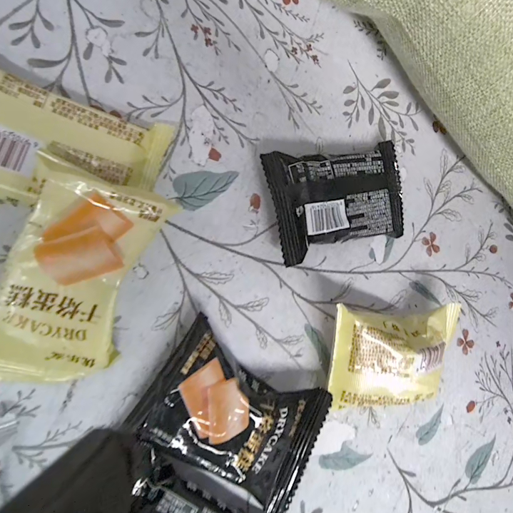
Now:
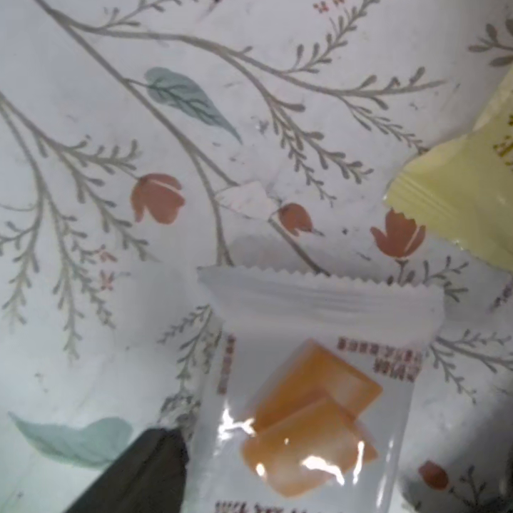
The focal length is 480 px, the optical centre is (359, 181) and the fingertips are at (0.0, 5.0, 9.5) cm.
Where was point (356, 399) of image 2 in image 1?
out of view
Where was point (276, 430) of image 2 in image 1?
out of view
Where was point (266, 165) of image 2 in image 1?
out of view
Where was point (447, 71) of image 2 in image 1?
out of view
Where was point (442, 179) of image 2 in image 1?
out of view
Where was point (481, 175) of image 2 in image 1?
[9, 336]
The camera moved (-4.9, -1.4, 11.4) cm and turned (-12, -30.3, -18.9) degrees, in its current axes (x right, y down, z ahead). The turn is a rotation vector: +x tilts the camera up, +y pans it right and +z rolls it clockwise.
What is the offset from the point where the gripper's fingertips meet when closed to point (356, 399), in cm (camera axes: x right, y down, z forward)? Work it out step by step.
Match in image 1: out of view, so can't triangulate
Depth by eye ≈ 10.1 cm
Right of the camera ≈ -0.1 cm
Down from the camera ≈ 4.3 cm
Offset = (right, down, depth) − fingertips = (-0.1, 4.3, 10.1) − (0.0, 5.0, 9.5) = (-0.1, -0.7, 0.6) cm
Is that point where the fingertips would close? maybe
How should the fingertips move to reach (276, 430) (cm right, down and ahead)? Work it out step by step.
Match in image 1: out of view, so can't triangulate
Depth by eye ≈ 10.1 cm
Right of the camera ≈ -1.7 cm
Down from the camera ≈ 4.9 cm
Offset = (right, down, depth) − fingertips = (-1.7, 4.9, 10.1) − (0.0, 5.0, 9.5) = (-1.7, -0.1, 0.6) cm
Is that point where the fingertips would close? maybe
